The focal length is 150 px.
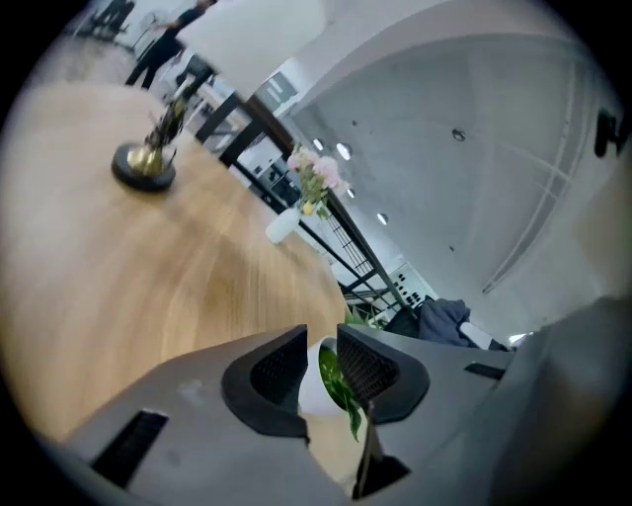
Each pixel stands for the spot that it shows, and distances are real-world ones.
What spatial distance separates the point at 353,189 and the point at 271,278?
8119mm

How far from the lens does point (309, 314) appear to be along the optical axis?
380 mm

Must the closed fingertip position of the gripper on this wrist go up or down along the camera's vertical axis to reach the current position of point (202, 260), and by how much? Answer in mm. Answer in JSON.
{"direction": "up", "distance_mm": 41}

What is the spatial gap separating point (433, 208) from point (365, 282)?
3.802 meters

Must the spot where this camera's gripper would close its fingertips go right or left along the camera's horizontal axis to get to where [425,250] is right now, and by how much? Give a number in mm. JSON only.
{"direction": "right", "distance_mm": 3851}

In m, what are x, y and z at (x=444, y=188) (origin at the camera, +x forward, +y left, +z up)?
(2.684, -2.912, 1.491)

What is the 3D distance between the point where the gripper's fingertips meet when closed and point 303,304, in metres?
0.295

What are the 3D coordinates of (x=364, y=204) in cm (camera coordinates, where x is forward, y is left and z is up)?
(695.1, -226.7, 238.7)

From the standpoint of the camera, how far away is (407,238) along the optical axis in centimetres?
522.0

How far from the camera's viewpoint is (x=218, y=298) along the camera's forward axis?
7.78 inches

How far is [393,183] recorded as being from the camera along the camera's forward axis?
4497 mm

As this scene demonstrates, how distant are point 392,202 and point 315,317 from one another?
6202 mm

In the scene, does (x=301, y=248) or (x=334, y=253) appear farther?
(x=334, y=253)

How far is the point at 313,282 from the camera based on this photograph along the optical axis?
21.17 inches

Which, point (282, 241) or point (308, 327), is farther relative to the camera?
point (282, 241)

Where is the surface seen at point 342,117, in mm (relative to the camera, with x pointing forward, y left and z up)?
(3744, -747, 4301)

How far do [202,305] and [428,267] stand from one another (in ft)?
20.016

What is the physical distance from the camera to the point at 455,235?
10.913ft

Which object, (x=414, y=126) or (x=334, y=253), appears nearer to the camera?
(x=334, y=253)

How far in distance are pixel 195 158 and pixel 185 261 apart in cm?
35.2

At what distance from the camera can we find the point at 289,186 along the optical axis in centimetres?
717.9

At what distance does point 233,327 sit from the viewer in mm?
190

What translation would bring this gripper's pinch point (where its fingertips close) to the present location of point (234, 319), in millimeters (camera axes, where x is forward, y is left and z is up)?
(90, 136, -49)

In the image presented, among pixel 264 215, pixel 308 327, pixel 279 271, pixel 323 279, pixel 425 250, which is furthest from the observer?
pixel 425 250

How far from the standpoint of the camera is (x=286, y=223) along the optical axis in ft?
1.427

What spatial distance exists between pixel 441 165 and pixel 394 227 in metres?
3.455

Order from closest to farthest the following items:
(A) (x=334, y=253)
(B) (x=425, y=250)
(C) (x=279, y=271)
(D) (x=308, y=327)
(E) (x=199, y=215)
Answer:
(E) (x=199, y=215)
(D) (x=308, y=327)
(C) (x=279, y=271)
(A) (x=334, y=253)
(B) (x=425, y=250)
